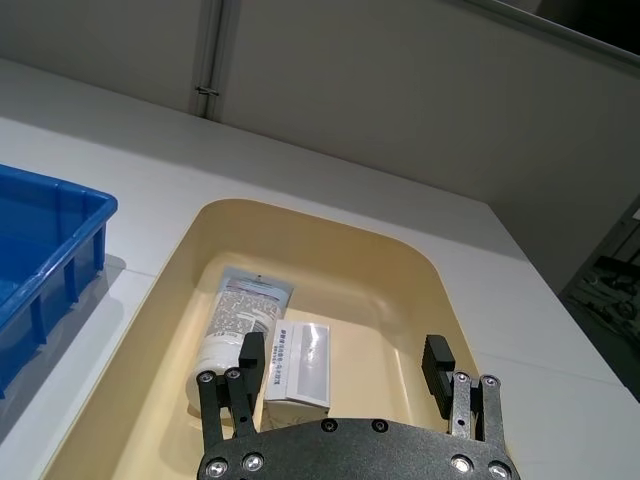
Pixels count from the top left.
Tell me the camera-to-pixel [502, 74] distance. 75.7 centimeters
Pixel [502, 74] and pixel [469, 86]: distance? 6.4 centimeters
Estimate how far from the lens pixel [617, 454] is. 37.2 centimeters
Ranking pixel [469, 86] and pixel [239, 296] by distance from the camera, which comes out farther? Pixel [469, 86]
